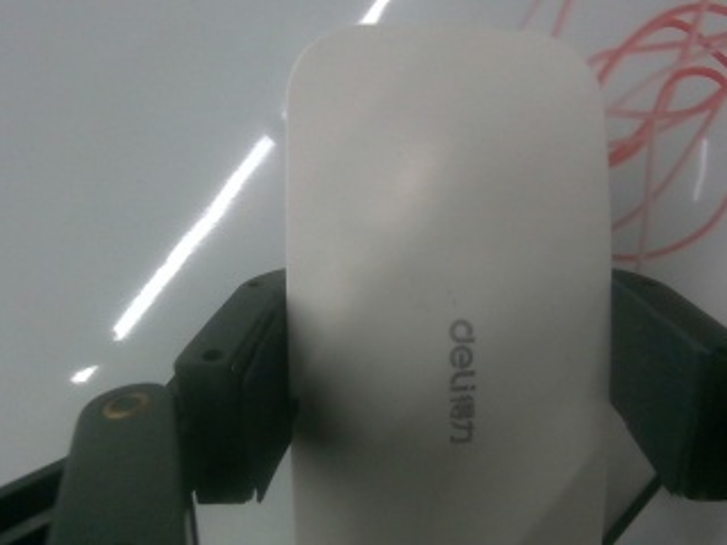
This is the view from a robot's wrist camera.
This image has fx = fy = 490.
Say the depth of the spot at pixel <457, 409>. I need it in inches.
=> Approximately 3.4 inches
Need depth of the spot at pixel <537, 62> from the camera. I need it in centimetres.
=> Approximately 8.7 centimetres
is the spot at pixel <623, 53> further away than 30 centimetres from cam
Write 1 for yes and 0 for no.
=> 0
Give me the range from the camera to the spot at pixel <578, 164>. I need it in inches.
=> Approximately 3.4 inches
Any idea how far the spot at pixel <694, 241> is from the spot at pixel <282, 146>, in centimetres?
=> Approximately 10.5 centimetres
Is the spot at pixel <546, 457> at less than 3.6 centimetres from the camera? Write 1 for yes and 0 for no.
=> 0
